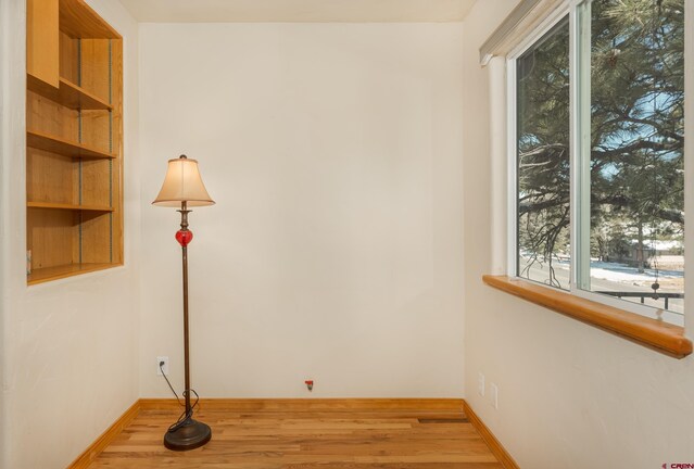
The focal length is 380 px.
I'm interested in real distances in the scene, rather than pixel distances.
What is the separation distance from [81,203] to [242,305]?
46.7 inches

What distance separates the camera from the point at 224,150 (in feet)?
8.57

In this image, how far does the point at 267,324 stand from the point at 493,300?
1.47 meters

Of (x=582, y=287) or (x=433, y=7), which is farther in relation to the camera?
(x=433, y=7)

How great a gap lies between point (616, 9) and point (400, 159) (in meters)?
1.42

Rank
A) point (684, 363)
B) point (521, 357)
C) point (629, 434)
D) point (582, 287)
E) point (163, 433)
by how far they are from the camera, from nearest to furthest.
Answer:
point (684, 363) → point (629, 434) → point (582, 287) → point (521, 357) → point (163, 433)

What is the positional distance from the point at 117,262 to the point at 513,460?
2.53 m

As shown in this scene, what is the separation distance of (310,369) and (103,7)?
257 centimetres

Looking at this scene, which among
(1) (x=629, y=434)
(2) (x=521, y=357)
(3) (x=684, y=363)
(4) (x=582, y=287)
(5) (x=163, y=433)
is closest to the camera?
(3) (x=684, y=363)

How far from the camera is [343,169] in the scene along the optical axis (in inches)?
104

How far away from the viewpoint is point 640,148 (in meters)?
1.28

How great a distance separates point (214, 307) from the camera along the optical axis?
2.63 metres

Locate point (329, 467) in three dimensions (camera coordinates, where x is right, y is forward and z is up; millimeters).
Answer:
(-91, 2006, -1224)

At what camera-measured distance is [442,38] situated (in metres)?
2.62

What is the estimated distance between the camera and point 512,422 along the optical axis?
197 cm

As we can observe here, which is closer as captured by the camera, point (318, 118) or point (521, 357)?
point (521, 357)

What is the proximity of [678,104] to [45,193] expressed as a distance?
9.42 feet

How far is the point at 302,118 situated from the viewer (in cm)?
262

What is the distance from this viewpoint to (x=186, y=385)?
2.27m

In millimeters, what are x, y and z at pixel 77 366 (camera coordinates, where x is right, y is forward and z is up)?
(-1389, 1968, -680)

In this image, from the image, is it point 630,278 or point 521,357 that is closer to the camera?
point 630,278

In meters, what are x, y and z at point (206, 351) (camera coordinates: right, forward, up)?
(-0.96, 2.62, -0.80)

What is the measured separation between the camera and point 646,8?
1.25 m
